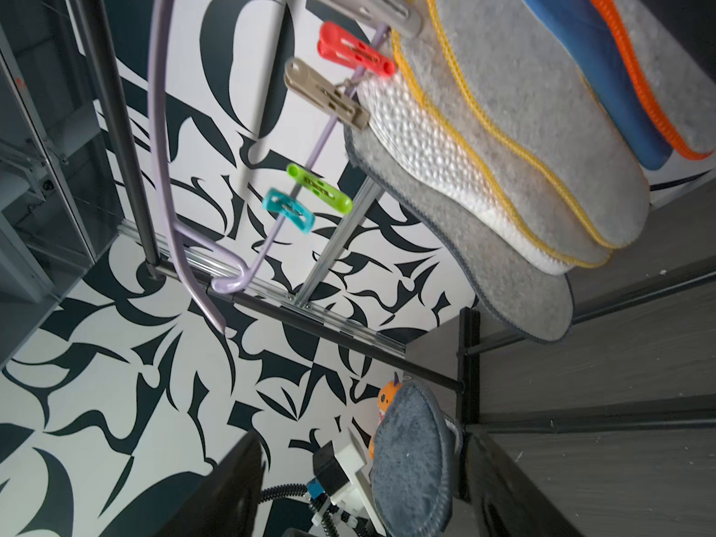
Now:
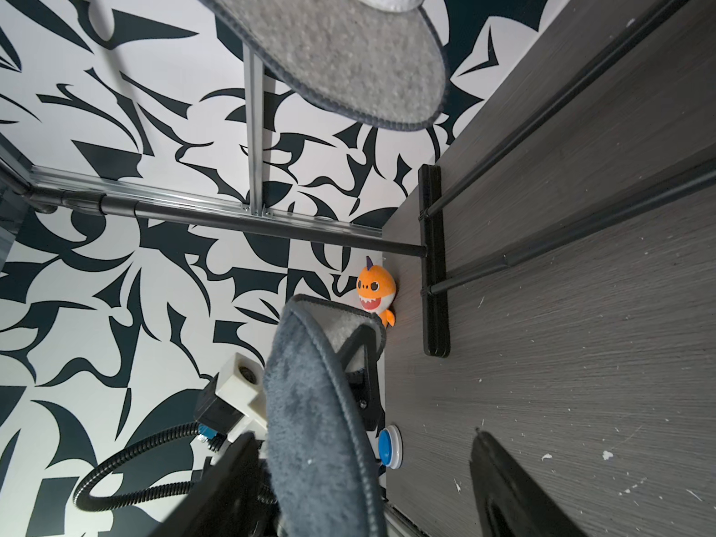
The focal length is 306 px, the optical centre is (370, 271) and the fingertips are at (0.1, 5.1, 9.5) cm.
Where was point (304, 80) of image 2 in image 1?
[495, 306]
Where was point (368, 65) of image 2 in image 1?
[530, 302]
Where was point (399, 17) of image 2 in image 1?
[553, 277]
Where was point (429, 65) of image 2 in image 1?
[564, 306]
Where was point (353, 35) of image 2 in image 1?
[526, 284]
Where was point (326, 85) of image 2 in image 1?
[506, 311]
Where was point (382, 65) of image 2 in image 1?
[538, 303]
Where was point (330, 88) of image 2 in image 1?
[508, 313]
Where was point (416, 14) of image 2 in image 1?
[562, 277]
